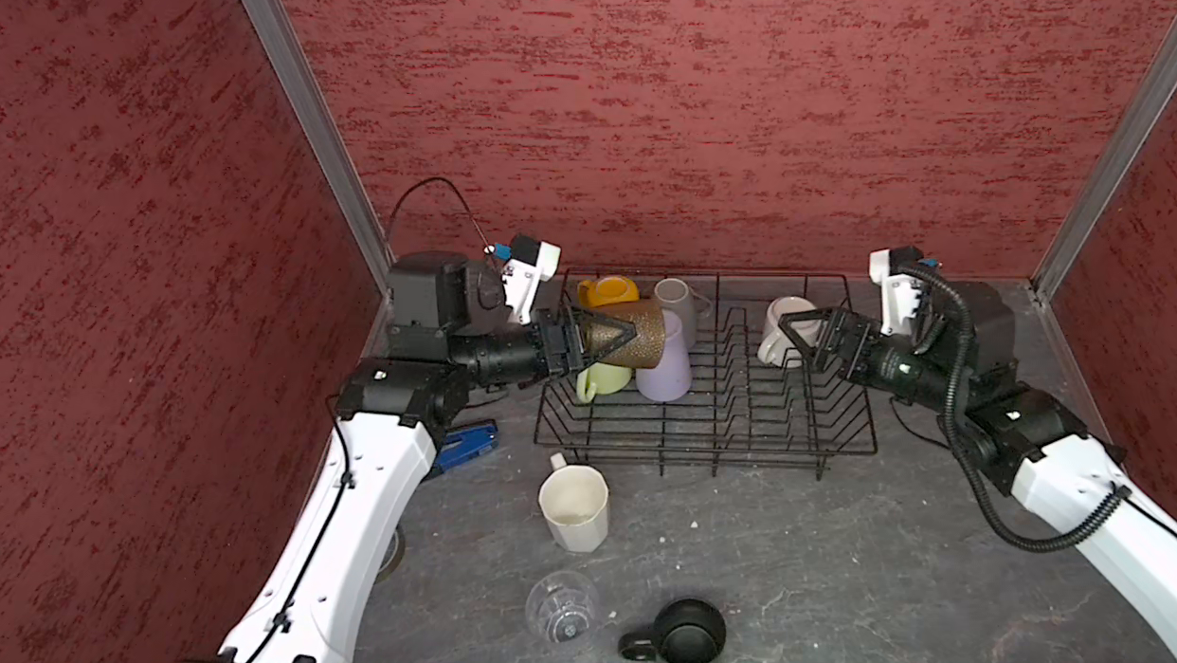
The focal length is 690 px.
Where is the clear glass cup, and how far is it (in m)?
(562, 607), 0.862 m
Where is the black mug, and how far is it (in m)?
(686, 641), 0.834 m
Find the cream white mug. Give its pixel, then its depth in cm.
(573, 499), 90.2 cm
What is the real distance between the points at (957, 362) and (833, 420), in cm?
44.9
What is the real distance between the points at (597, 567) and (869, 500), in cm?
38.8
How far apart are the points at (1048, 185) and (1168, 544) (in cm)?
80.9
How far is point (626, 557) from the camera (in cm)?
91.1
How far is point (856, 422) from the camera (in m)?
0.953
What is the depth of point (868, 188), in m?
1.120
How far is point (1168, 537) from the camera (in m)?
0.475
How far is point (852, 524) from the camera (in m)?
0.948
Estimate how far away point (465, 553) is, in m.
0.915
